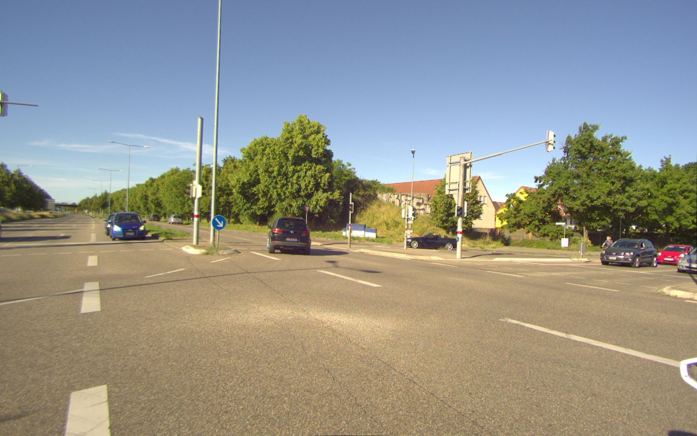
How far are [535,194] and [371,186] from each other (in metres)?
19.0

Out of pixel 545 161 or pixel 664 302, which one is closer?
pixel 664 302

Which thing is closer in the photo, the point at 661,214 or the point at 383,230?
the point at 383,230

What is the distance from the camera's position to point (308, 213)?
43.8 meters

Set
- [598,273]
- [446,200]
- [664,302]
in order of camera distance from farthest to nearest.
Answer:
[446,200]
[598,273]
[664,302]

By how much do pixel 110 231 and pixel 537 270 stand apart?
22.0 metres

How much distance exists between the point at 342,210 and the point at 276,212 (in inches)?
356

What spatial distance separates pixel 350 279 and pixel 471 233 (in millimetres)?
31604

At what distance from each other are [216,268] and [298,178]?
27.6 m

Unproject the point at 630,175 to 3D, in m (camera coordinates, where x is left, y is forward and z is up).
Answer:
(-29.65, 37.96, 4.64)

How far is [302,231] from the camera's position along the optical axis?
15346 mm

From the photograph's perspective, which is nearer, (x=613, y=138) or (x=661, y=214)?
(x=613, y=138)

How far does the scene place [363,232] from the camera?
36.2 meters

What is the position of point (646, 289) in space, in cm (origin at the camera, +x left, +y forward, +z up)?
(-900, 1088, -201)

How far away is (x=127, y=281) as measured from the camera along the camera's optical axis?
798cm

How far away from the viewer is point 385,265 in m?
13.4

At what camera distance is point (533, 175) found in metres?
40.6

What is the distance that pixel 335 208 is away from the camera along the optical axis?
39088 mm

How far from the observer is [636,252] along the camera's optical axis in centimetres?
2152

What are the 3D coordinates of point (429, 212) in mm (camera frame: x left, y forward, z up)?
(-8399, 38323, 871)

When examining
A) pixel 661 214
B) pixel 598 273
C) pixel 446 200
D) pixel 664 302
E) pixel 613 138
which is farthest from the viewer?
pixel 661 214

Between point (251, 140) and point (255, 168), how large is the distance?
5.35 meters

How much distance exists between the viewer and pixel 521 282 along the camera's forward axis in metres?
11.1
